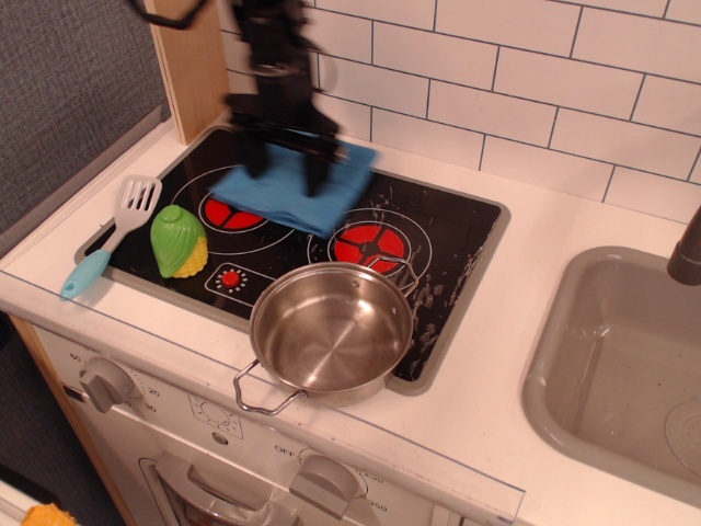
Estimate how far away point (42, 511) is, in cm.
25.6
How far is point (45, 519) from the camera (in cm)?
25.3
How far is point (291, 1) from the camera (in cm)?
42.6
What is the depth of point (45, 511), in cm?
25.6
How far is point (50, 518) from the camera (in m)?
0.254
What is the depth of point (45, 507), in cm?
25.7
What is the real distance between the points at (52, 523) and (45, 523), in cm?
0.2
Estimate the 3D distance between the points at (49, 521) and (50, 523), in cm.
0.1
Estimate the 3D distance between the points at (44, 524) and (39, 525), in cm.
0.2
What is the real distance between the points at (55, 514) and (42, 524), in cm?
0.5
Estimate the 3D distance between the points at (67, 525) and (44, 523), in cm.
0.9
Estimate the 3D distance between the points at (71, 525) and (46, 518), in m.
0.011
